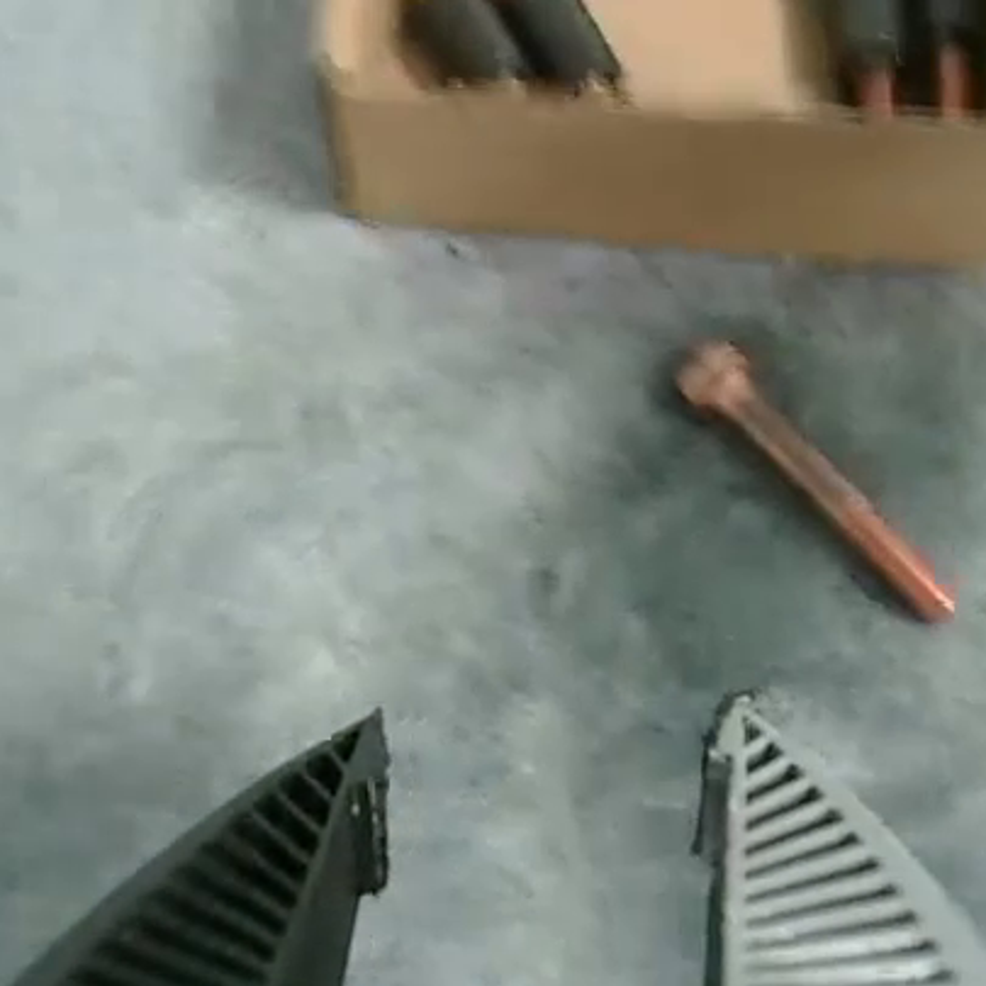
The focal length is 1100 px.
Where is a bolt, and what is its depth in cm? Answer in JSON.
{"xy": [814, 483], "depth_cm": 23.1}
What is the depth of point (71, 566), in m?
0.24
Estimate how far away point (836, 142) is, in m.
0.21
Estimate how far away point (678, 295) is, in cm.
24.8
